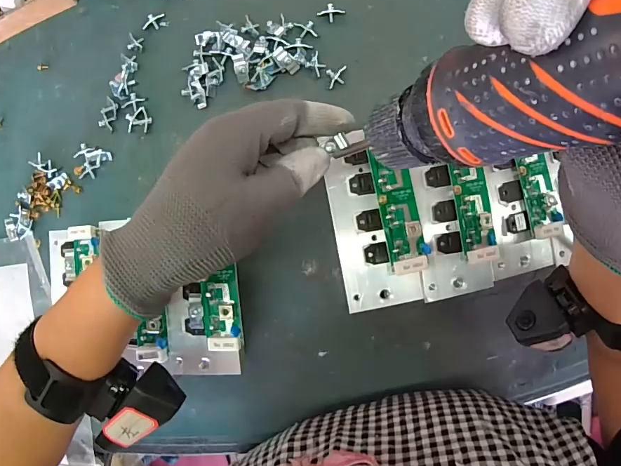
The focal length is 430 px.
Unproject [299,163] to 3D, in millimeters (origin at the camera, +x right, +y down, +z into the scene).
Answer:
(-6, -37, 225)

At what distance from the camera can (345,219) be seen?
0.309 m

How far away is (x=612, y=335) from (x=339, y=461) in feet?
0.561

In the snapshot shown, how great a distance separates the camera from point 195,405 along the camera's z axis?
0.357m

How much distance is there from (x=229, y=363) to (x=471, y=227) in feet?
0.664

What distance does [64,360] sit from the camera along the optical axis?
0.193 metres

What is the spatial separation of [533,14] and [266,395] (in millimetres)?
352

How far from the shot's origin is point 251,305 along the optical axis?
0.361 meters

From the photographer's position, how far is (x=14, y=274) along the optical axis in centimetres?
37.7

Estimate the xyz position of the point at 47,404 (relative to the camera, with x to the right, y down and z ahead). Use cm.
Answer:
(-14.3, 9.8, 19.3)

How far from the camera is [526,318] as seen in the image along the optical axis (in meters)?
0.211

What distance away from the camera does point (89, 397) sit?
0.211 meters

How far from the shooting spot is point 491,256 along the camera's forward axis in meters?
0.285

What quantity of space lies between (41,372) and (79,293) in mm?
54

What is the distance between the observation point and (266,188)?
0.690ft

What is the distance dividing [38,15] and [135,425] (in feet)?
1.440

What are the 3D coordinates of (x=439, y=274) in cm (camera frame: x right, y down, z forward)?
(9.4, 3.1, 30.6)
